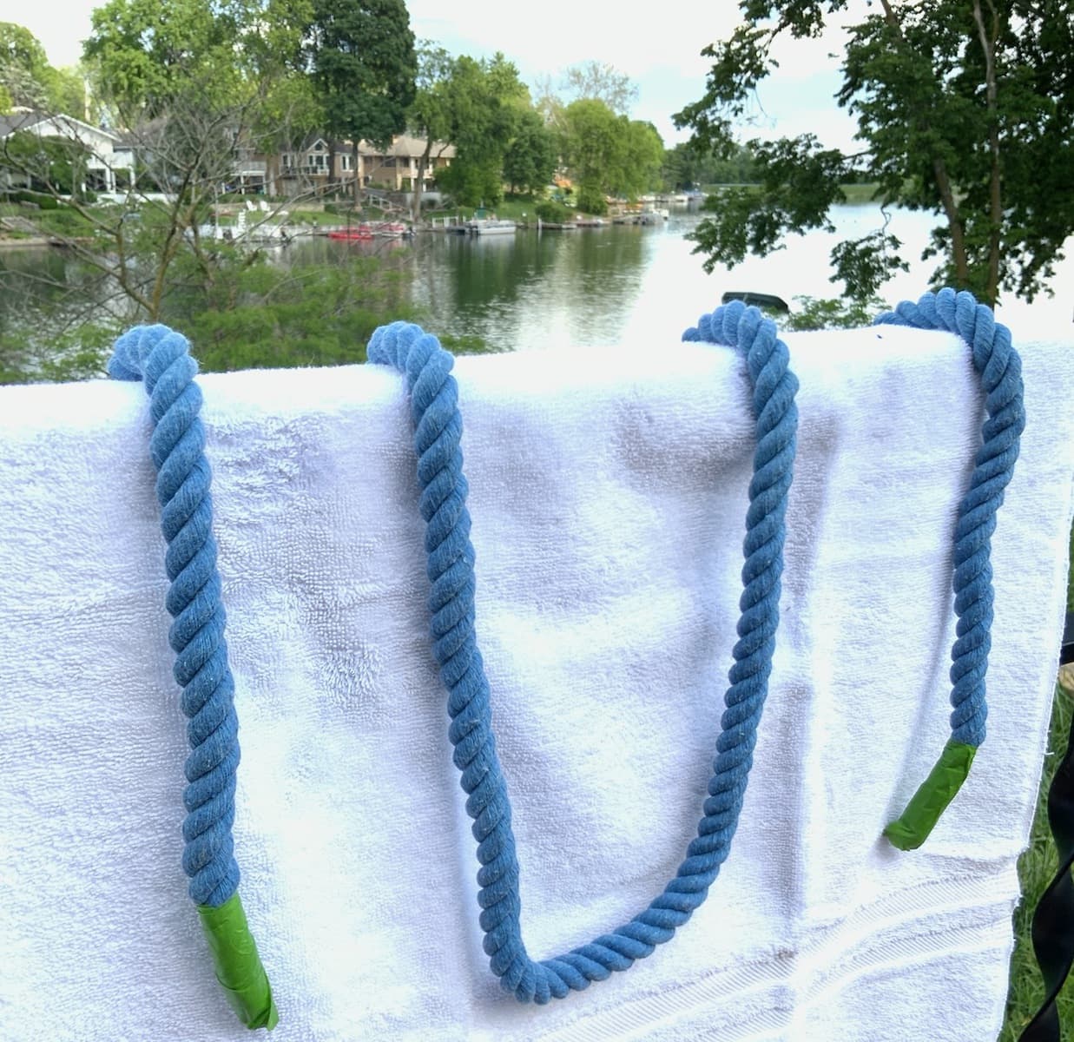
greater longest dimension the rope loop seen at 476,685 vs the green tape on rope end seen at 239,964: rope loop
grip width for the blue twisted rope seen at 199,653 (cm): 3
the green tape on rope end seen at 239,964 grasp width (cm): 3
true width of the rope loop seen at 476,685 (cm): 21
